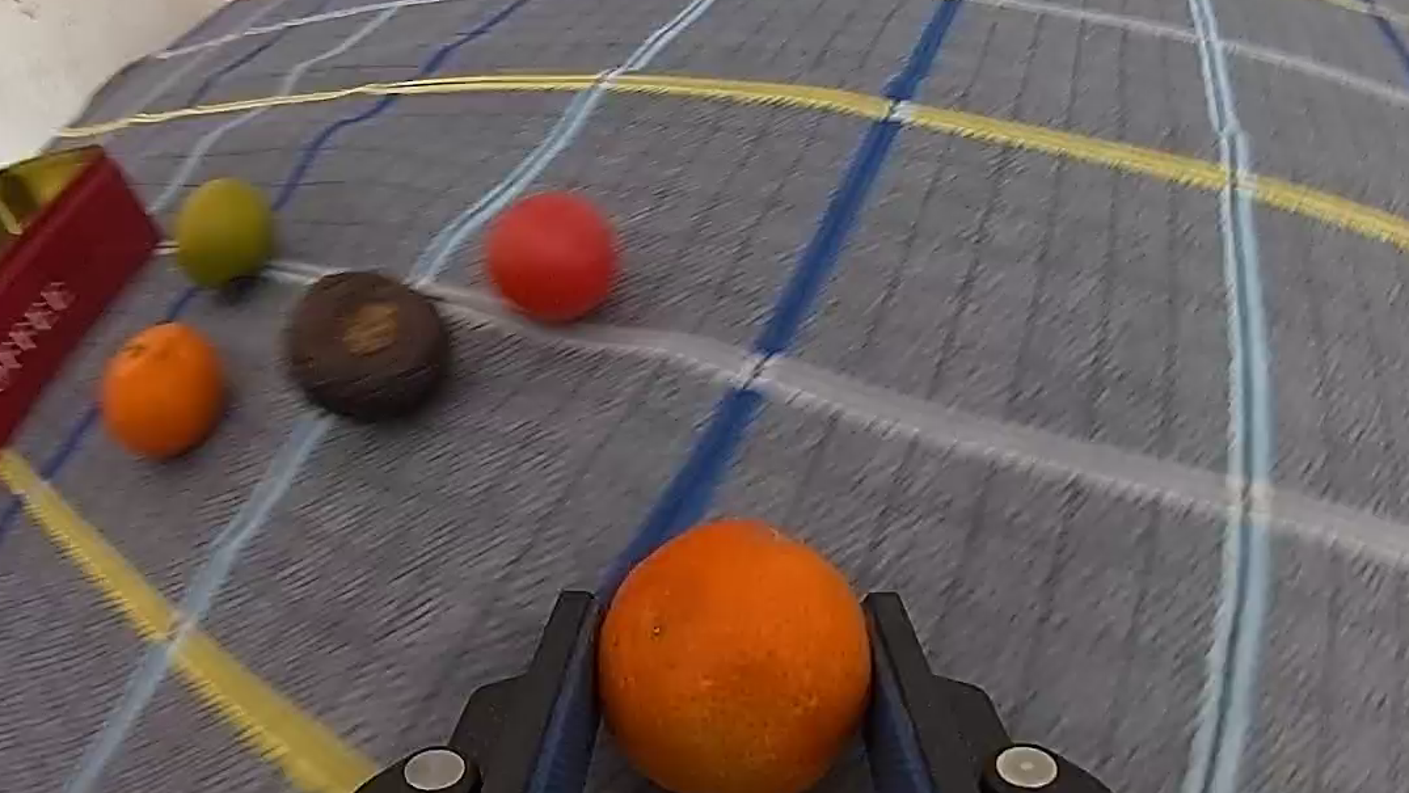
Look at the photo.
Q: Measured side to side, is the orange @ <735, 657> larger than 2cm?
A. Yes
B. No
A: A. Yes
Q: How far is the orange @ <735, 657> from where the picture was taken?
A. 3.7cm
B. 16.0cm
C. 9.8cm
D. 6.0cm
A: C. 9.8cm
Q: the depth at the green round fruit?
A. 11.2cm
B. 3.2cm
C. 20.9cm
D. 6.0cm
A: C. 20.9cm
